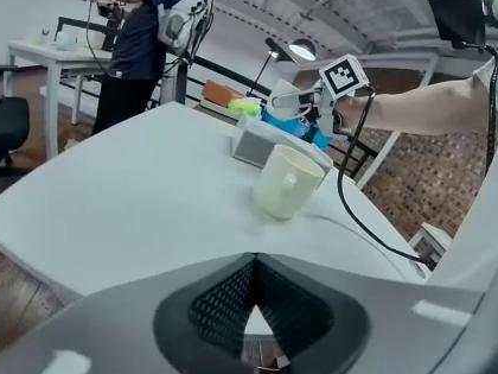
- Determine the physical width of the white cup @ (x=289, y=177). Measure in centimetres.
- 7.4 centimeters
